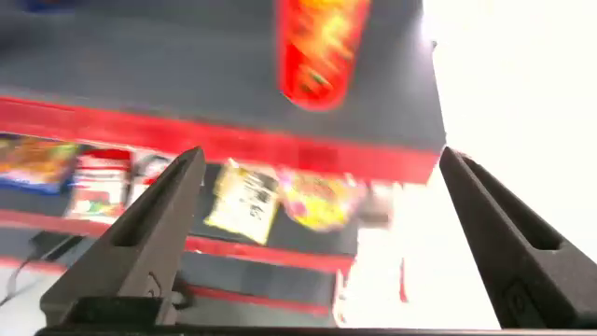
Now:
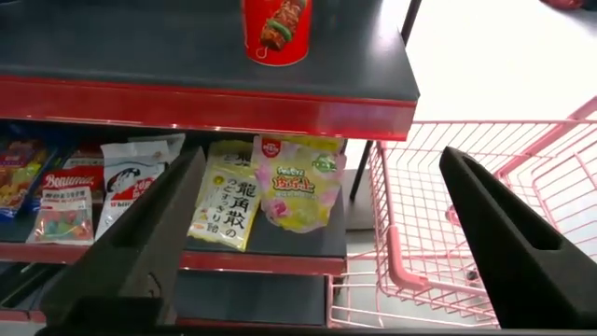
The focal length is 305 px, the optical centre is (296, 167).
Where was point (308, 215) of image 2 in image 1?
[327, 217]
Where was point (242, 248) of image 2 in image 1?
[262, 238]
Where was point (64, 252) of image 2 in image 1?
[98, 228]
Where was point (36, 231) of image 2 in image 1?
[71, 207]
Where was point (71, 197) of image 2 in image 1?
[104, 178]
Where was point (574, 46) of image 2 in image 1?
out of view
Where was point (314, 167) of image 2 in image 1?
hidden
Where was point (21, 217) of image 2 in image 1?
[59, 194]
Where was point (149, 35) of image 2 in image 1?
[186, 60]
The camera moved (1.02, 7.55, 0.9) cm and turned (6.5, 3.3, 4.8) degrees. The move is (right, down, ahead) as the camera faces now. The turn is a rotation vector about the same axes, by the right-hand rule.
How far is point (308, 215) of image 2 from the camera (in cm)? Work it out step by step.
Same point in image 1: (327, 217)
Lens distortion: small
Corrected for the turn = (327, 217) rotated by (-6.5, -3.3, -4.8) degrees = (316, 251)
Parallax in y = 251 - 215 = 36 px
Pixels from centre = 251 - 167 = 84 px
Depth = (focal length · move down - pixels from centre · move ahead) / parallax = (305 · 7.55 - 84 · 0.9) / 36 = (2302.75 - 75.6) / 36 = 2227.15 / 36 = 61.9 cm
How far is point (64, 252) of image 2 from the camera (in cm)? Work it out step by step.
Same point in image 1: (98, 228)
Lens distortion: small
Corrected for the turn = (98, 228) rotated by (-6.5, -3.3, -4.8) degrees = (72, 287)
Parallax in y = 287 - 252 = 35 px
Pixels from centre = 287 - 167 = 120 px
Depth = (focal length · move down - pixels from centre · move ahead) / parallax = (305 · 7.55 - 120 · 0.9) / 35 = (2302.75 - 108) / 35 = 2194.75 / 35 = 62.7 cm
